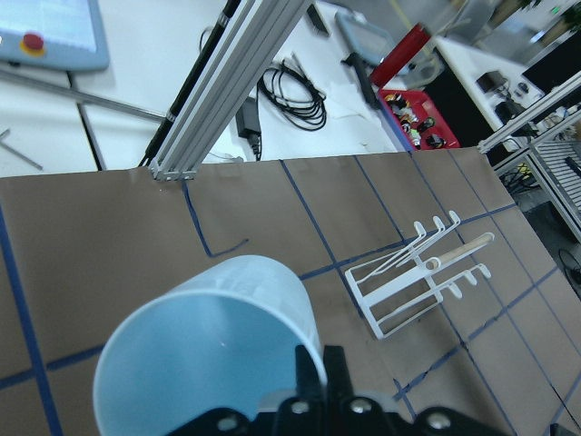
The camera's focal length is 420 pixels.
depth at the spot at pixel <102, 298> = 51.3 centimeters.
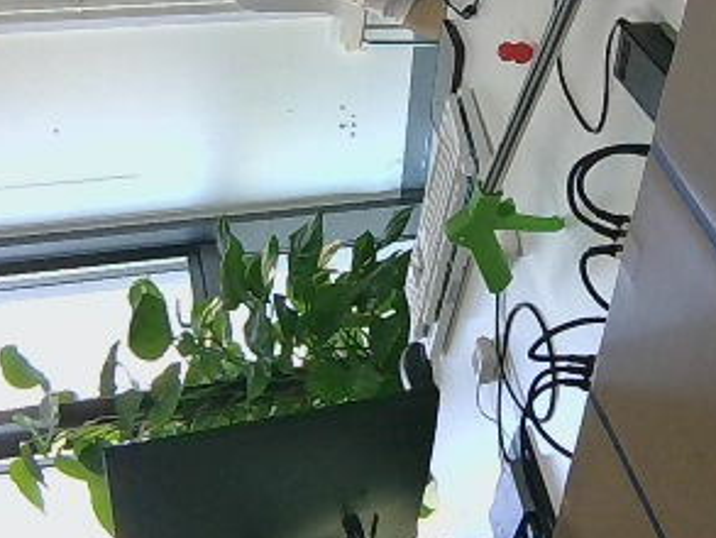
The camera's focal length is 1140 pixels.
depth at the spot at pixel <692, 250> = 69.5 centimeters.
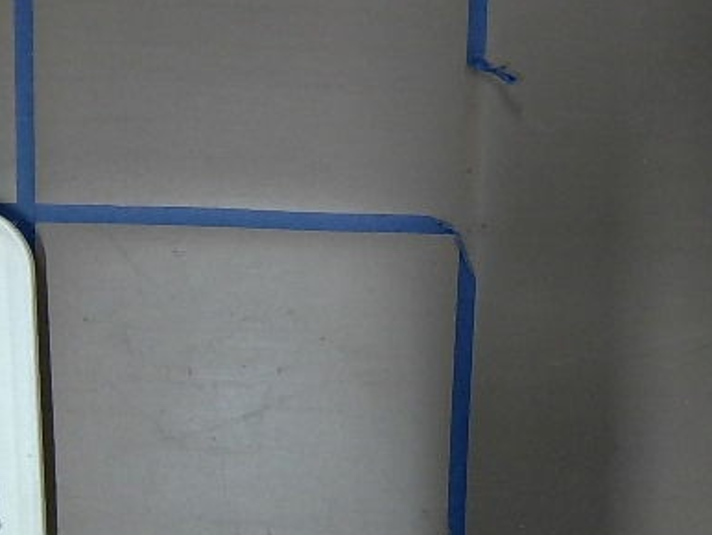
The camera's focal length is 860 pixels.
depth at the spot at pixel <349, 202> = 46.5 centimeters.
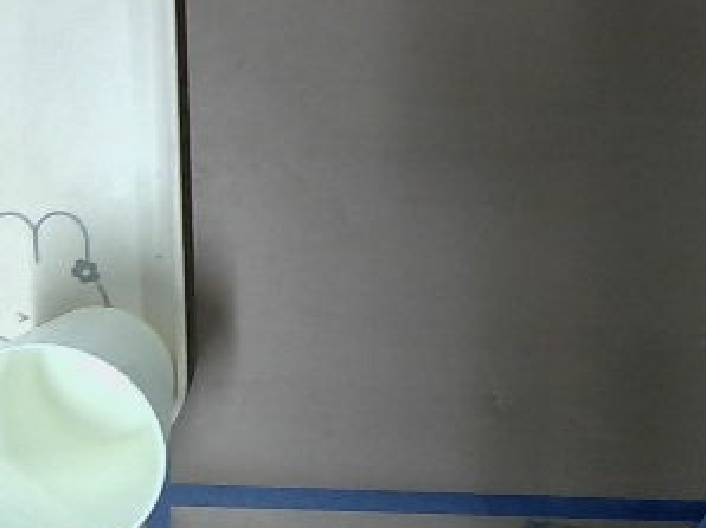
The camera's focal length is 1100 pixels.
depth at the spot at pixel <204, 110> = 42.9 centimeters.
